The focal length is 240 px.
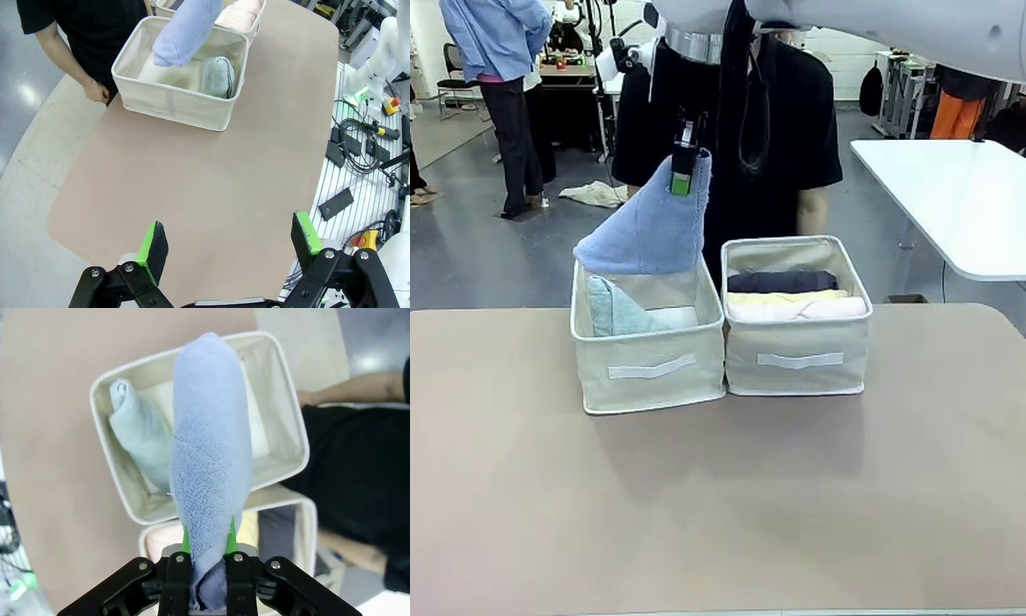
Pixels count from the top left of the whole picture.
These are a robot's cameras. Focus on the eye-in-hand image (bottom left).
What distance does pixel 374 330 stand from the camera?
1438 mm

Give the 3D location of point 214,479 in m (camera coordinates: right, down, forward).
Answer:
(0.006, 0.010, 0.139)

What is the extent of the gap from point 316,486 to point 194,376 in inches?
17.65

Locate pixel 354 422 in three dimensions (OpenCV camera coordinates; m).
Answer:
(0.315, -0.084, 0.434)

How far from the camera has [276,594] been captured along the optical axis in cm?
9.4

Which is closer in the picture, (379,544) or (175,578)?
(175,578)

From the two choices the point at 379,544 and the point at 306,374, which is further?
the point at 306,374

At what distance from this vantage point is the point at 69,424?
0.418 m

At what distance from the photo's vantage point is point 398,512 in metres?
0.320

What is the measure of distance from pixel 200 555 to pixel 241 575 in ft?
0.093

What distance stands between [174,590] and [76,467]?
1.395ft

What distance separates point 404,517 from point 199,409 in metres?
0.403

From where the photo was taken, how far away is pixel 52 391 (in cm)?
40.3

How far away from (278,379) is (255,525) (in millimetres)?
256

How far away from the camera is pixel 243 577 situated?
0.298 feet

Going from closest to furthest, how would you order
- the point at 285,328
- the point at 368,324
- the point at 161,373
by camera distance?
the point at 161,373
the point at 285,328
the point at 368,324

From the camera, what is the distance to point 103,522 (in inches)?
17.79

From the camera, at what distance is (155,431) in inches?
12.15

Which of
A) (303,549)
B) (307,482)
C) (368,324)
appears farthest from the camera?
(368,324)

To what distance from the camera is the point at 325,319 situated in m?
1.342

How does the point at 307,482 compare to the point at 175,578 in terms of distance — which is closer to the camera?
the point at 175,578

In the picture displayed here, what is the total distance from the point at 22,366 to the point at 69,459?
0.243m

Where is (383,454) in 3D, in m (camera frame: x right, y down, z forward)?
(0.327, -0.016, 0.356)
